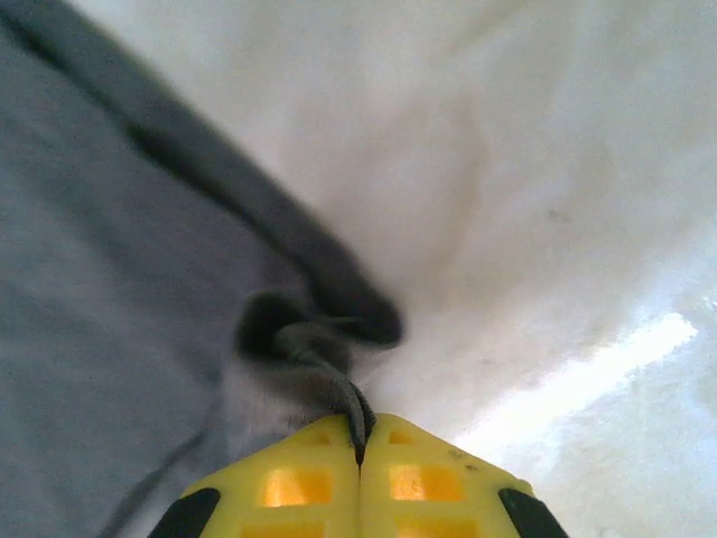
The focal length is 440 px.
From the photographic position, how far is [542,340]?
10.1 centimetres

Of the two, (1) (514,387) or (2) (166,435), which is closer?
(1) (514,387)

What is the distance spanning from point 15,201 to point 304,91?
0.102 meters

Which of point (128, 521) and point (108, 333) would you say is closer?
point (108, 333)

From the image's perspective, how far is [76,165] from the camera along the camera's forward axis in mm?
126

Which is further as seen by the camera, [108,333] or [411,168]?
[108,333]

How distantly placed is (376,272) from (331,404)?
0.033m

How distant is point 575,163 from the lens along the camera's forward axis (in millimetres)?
85

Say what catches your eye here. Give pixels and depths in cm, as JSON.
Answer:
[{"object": "bunched hem", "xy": [319, 370], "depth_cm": 10.7}]

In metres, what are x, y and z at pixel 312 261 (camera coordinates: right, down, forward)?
(-0.012, -0.003, 0.115)

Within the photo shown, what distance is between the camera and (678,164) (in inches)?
3.11

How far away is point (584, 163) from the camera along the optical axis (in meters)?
0.084

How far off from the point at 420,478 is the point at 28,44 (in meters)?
0.144

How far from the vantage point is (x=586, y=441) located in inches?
4.19

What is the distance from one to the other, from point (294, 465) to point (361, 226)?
56mm

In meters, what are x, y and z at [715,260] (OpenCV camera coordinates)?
(0.068, -0.003, 0.083)

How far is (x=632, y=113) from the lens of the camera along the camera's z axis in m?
0.078

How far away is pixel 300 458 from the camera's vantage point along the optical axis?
0.072 metres
